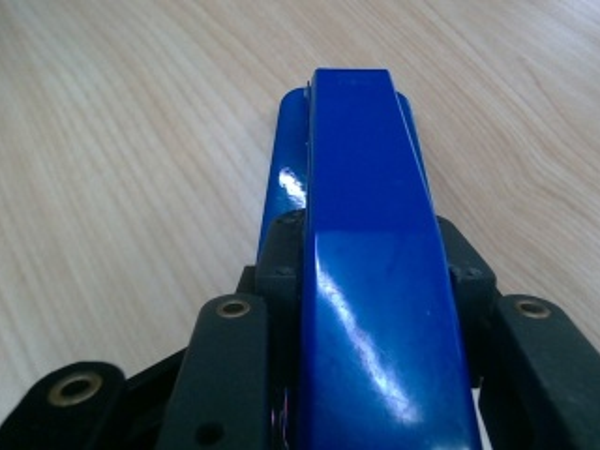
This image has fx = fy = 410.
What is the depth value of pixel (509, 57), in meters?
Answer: Roughly 0.177 m.
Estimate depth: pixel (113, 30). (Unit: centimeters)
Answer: It's 18.5 cm away.
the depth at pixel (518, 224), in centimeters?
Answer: That's 13.5 cm.
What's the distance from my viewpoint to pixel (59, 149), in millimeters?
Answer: Depth: 153 mm.
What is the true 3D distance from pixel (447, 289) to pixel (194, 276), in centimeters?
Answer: I'd say 8.2 cm.
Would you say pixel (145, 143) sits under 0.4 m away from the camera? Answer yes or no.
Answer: Yes
